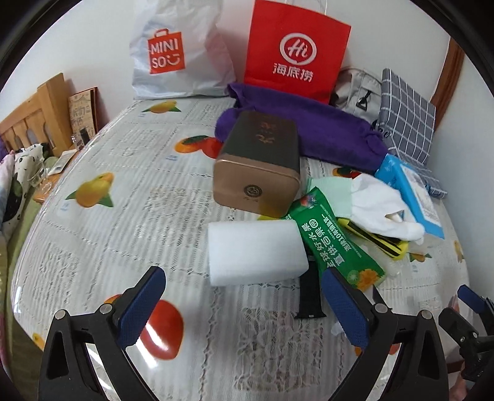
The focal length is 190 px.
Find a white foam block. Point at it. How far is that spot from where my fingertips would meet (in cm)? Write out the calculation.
Where the fingertips would meet: at (243, 263), depth ≈ 13.1 cm
White foam block: at (247, 252), depth ≈ 14.6 cm
Forward = object depth − fingertip depth = 14.6 − 13.1 = 1.5 cm
Right of the fingertips ≈ 0.3 cm
Down from the fingertips ≈ -0.5 cm
Total distance = √(forward² + right² + down²) = √(1.5² + 0.3² + (-0.5)²) = 1.6 cm
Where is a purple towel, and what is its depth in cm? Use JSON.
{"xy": [332, 135], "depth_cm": 34.3}
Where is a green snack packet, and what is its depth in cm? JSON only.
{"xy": [333, 250], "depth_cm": 16.0}
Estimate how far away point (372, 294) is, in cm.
13.0
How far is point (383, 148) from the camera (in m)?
0.32
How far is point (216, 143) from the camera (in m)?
0.27
